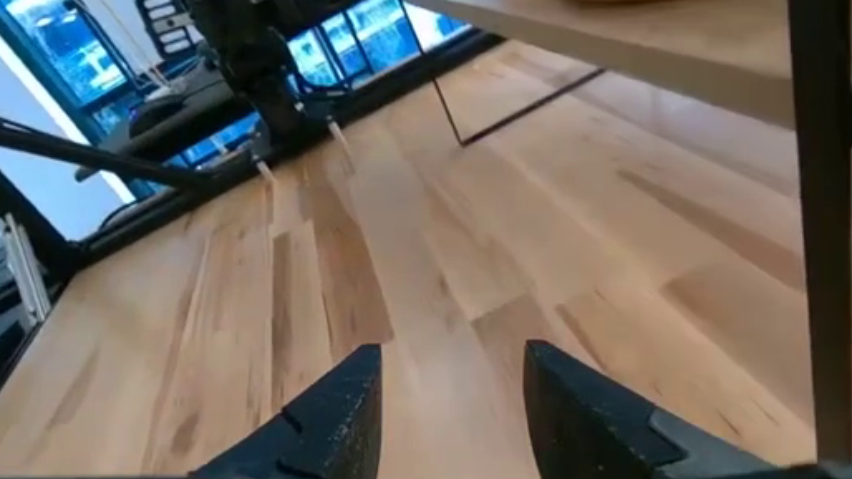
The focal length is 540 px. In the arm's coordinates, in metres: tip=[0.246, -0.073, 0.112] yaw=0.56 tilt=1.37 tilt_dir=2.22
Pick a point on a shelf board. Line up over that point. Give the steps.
Shelf board: at (700, 45)
Going straight down, the gripper lands: below the image
Offset right in the image ≈ 0.076 m
Offset up in the image ≈ 0.054 m
Image right, in the arm's axes = (cos(yaw), sin(yaw)) = (cos(0.56), sin(0.56)) = (0.847, 0.531)
Image up, in the arm's axes = (-sin(yaw), cos(yaw)) = (-0.531, 0.847)
Move = offset right · image right + offset up · image up = 0.076 · (0.847, 0.531) + 0.054 · (-0.531, 0.847) = (0.036, 0.086) m
New position = tip + move = (0.246, -0.073) + (0.036, 0.086) = (0.282, 0.013) m
Length of the move = √(0.036² + 0.086²) = 0.093 m
Lined up already (within 0.02 m)? 0.093 ≥ 0.02, so no
